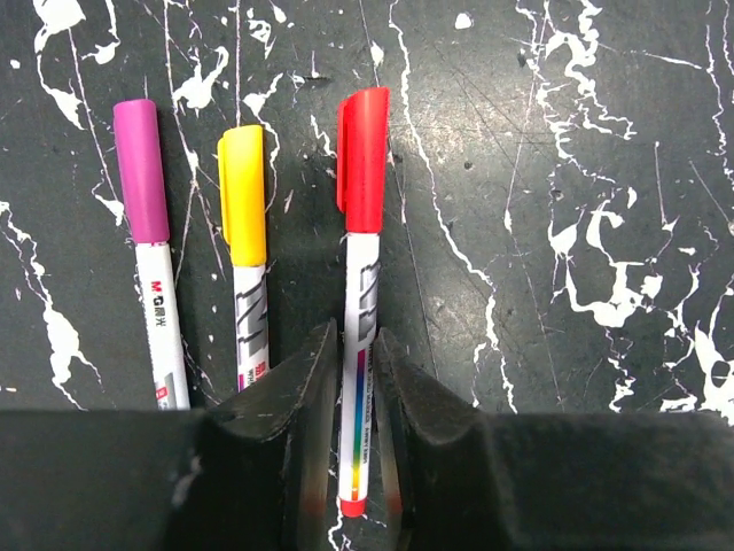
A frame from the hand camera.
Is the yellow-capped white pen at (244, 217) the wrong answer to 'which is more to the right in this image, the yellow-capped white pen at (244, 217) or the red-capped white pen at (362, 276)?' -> yes
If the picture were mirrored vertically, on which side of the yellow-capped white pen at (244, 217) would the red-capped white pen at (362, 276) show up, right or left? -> right
